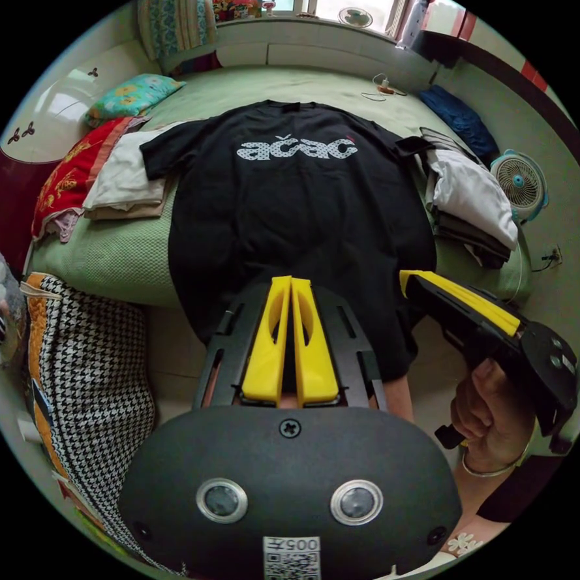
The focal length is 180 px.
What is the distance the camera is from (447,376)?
2.483ft

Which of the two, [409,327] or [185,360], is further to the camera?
[185,360]

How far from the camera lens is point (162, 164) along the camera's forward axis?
1.052ft

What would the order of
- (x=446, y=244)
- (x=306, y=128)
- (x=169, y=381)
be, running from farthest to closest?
(x=169, y=381) → (x=306, y=128) → (x=446, y=244)

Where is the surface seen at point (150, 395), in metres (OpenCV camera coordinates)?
(-0.651, 0.485, 0.621)

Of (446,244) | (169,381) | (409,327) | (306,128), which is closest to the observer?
(409,327)

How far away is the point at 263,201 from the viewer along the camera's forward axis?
0.349 meters

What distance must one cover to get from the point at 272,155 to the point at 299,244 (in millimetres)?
263

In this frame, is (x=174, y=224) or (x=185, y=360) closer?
(x=174, y=224)

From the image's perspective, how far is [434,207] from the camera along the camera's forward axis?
324 millimetres

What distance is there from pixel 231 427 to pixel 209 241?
13.57 inches

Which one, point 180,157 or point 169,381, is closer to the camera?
point 180,157

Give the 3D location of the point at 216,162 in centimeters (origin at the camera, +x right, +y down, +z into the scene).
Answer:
(-18.0, -31.2, 36.7)

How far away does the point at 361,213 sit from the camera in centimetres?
33.7

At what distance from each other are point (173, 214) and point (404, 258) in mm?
497

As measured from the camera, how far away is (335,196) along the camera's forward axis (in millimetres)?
352

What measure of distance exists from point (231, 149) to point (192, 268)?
1.075 feet

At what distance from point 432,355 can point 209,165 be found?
1243 millimetres

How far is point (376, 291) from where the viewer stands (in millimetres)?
283

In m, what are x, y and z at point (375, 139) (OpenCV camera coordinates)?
(0.252, -0.448, 0.404)

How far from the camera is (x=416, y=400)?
0.723m

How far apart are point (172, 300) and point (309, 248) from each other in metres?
0.320

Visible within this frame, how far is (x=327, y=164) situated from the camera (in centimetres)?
38.4
